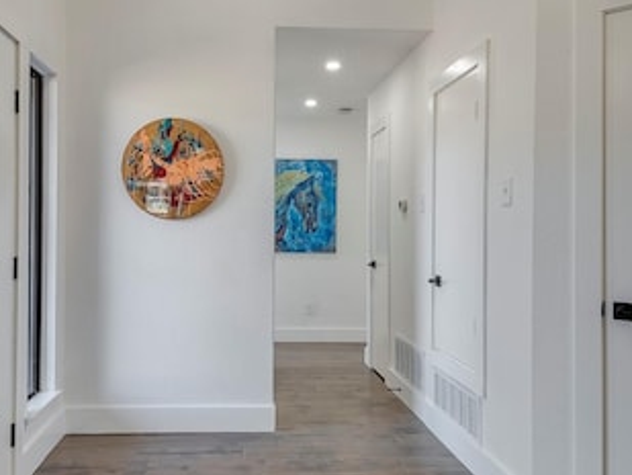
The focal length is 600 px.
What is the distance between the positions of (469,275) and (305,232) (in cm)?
388

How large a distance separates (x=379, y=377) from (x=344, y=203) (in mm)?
2536

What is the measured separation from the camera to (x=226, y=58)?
3554 millimetres

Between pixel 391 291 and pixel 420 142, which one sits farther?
pixel 391 291

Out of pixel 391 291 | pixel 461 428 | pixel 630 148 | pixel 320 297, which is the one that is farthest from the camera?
pixel 320 297

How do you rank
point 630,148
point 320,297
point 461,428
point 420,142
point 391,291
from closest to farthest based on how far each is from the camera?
point 630,148, point 461,428, point 420,142, point 391,291, point 320,297

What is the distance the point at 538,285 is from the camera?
253 centimetres

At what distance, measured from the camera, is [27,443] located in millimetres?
2781

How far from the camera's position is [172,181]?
137 inches

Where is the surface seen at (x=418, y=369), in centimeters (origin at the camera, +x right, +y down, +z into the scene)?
(67, 89, 410)

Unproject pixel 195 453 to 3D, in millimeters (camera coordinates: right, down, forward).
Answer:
(-670, 1184, 3216)

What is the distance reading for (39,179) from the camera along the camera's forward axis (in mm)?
3283

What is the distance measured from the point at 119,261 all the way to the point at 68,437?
1073 mm

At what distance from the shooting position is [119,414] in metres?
3.47

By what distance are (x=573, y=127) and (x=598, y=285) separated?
2.05 ft

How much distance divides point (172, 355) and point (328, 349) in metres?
3.17

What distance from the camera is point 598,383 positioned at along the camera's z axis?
242 cm

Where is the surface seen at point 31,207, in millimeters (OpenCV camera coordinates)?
(-1602, -166, 3216)

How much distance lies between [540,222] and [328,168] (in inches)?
183

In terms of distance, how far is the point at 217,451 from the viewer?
10.7ft

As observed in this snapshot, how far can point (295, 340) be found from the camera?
6.89m

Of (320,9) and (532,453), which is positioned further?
(320,9)
